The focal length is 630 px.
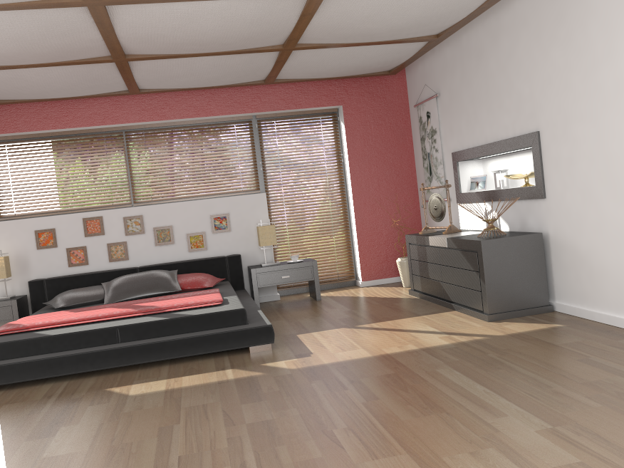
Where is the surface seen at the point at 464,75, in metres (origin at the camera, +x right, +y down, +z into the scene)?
(1.42, -1.47, 5.86)

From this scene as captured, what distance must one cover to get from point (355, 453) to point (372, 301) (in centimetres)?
369

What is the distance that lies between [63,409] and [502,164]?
4.24m

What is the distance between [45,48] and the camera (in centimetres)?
448

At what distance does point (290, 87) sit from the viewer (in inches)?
280

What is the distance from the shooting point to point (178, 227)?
6.81m

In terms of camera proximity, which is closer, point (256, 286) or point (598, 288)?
point (598, 288)

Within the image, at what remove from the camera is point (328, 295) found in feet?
22.9

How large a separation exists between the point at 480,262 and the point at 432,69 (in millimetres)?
2664

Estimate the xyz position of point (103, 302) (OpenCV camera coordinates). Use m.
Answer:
(-1.98, 0.65, 6.02)

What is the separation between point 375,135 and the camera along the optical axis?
287 inches

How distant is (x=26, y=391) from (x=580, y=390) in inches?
133

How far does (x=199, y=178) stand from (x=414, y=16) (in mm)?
3322

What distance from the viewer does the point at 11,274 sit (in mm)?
6511

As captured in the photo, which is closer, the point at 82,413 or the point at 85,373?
the point at 82,413

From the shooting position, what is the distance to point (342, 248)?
745cm

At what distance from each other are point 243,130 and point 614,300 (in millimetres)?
4480

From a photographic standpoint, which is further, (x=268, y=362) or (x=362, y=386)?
(x=268, y=362)

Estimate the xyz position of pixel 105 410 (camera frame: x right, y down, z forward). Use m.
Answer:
(-1.15, 0.99, 3.53)

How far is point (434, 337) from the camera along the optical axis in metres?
4.40

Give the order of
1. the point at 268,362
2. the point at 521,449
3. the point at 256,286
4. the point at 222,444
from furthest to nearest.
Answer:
the point at 256,286
the point at 268,362
the point at 222,444
the point at 521,449

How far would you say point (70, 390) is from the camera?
4.08 metres

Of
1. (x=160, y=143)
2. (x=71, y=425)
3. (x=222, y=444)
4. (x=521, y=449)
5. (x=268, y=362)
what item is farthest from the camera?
(x=160, y=143)
